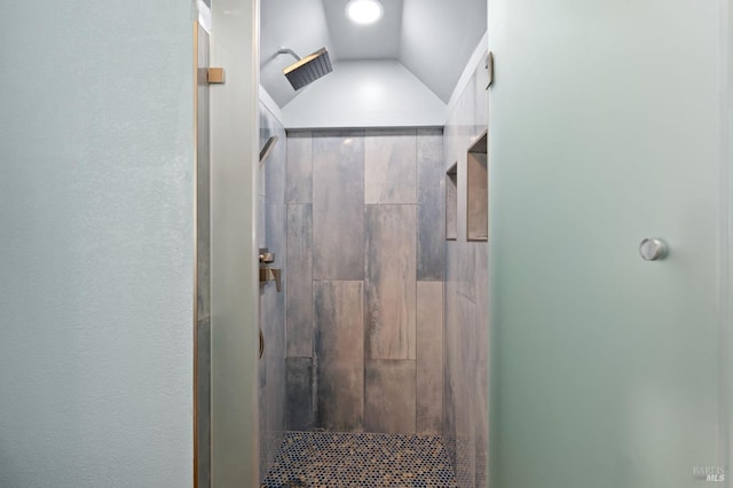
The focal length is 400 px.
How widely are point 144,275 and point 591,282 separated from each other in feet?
3.04

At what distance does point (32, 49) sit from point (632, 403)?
1.38 metres

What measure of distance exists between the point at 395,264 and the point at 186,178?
1.65 metres

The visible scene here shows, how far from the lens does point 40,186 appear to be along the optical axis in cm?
96

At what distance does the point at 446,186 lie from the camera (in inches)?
90.8

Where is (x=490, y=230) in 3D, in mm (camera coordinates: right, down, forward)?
(334, -35, 1067)

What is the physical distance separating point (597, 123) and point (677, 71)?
0.15 meters

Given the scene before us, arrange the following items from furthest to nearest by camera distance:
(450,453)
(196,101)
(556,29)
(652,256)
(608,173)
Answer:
1. (450,453)
2. (196,101)
3. (556,29)
4. (608,173)
5. (652,256)

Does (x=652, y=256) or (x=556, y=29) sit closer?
(x=652, y=256)

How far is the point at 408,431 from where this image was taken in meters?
2.43

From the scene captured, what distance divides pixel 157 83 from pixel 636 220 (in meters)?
0.99

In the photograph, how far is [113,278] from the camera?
0.95 m

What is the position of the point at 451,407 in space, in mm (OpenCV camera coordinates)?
(442, 846, 2059)

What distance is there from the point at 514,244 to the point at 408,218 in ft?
5.02

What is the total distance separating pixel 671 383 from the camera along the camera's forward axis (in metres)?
0.42

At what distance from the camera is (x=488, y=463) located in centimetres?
109

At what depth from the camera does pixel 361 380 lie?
2.46 metres

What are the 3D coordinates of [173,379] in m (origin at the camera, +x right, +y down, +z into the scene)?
(-0.46, 0.32, 0.94)

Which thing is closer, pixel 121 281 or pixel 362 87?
pixel 121 281

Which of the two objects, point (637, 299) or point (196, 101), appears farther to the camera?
point (196, 101)

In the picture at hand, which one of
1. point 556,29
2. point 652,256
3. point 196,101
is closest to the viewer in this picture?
point 652,256

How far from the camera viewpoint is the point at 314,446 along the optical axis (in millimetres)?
2326

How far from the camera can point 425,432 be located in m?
2.43
